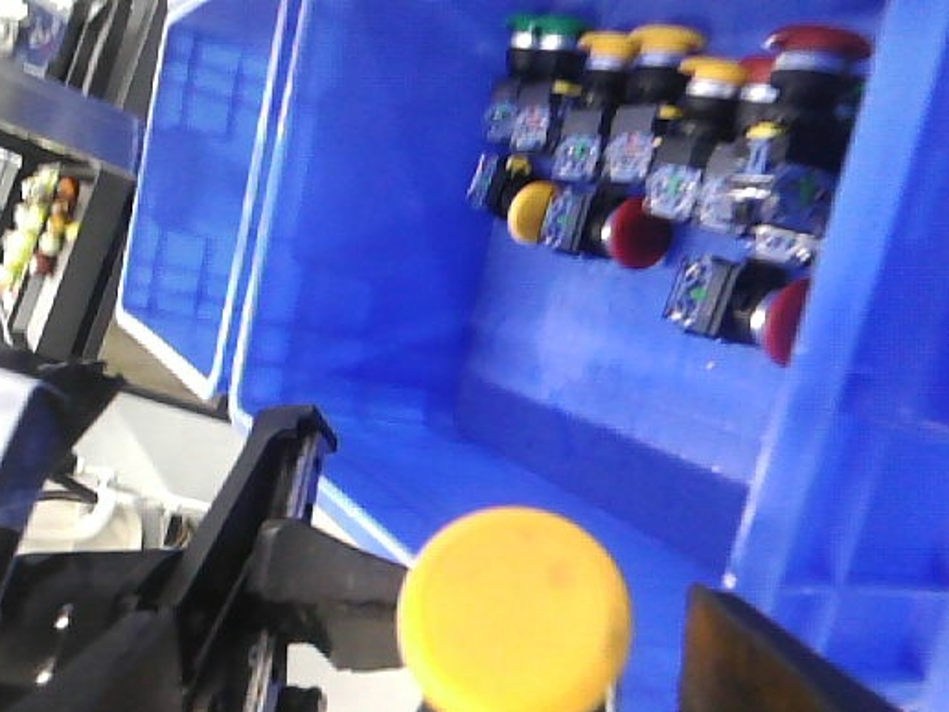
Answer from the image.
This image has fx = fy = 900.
| forward reach from the gripper tips to the yellow button at x=514, y=608 | 22 mm |
| the yellow button at x=514, y=608 lateral side vs the fingertips | right |
